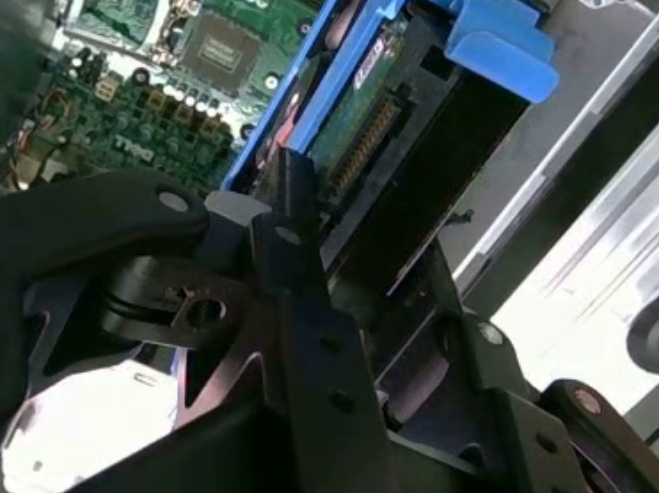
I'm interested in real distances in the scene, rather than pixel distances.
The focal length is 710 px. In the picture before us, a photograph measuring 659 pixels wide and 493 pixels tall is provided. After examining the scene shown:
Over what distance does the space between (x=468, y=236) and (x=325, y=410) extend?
0.906ft

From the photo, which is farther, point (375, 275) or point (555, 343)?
point (555, 343)

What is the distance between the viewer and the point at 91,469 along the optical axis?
0.632 metres

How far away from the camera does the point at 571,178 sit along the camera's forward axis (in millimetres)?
300

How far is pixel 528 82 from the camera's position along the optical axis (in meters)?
0.124

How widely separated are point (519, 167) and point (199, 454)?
0.285 meters

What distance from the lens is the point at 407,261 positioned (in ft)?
0.459

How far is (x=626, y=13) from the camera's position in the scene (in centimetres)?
31.6

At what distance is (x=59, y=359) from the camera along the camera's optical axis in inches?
3.84

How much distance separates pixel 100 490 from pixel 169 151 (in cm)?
40.3

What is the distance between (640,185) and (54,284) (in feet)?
1.564

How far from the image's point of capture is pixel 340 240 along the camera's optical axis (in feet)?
0.453

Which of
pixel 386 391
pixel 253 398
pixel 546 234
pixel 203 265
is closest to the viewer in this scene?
pixel 253 398

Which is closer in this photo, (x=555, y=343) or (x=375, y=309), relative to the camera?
(x=375, y=309)

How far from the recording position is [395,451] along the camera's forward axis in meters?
0.089

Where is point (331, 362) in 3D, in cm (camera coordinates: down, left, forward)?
(1.5, 0.0, 8.8)

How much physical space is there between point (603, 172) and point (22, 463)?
1.866 ft

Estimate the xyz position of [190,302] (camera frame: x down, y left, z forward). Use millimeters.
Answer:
(9, 21, 106)

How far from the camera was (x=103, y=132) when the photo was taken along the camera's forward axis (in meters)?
0.448

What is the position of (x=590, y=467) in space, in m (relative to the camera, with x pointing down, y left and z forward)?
(0.035, -0.041, 0.111)

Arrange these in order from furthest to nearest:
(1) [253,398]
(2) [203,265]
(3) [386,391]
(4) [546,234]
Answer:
(4) [546,234] > (3) [386,391] > (2) [203,265] > (1) [253,398]

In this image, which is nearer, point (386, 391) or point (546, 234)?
point (386, 391)

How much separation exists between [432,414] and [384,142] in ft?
0.167
